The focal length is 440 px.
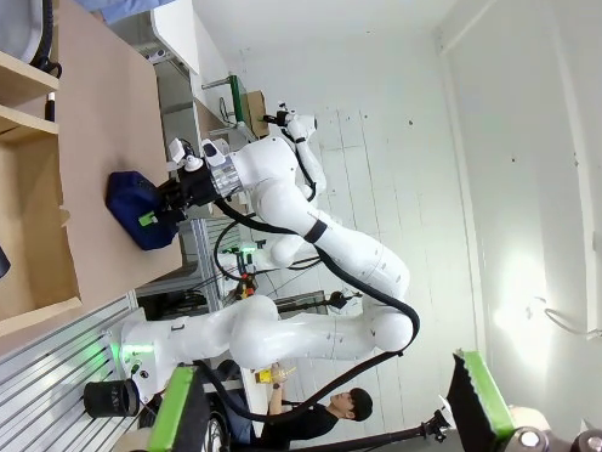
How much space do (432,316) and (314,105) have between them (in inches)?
81.87

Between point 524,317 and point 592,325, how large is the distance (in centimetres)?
81.9

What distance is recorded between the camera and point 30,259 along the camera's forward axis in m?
0.525

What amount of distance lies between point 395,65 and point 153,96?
293.6cm

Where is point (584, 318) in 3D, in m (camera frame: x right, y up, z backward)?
(1.649, -0.514, -2.147)

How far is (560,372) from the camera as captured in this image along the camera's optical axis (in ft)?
7.903

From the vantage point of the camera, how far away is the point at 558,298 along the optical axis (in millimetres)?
2412

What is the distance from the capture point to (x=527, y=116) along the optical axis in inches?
99.13

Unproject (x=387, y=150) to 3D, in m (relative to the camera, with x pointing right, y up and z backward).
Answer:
(0.730, 0.646, -3.638)

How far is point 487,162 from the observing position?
125.53 inches

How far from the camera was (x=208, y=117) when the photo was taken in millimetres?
2228

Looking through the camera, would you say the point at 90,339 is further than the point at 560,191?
No

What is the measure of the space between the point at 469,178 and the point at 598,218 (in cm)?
165.9

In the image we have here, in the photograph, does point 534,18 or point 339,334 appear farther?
point 534,18

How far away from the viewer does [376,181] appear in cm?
364.5

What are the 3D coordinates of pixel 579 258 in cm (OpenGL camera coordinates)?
(159.1, -15.9, -216.3)

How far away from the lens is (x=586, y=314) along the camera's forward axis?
2.056m

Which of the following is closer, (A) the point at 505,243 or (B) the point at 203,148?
(B) the point at 203,148

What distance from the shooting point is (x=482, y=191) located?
10.986ft

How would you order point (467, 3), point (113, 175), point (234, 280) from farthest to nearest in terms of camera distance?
point (467, 3), point (234, 280), point (113, 175)

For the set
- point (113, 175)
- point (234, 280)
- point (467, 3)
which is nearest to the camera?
point (113, 175)

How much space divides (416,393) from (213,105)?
297.2 cm

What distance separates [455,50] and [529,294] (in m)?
2.049
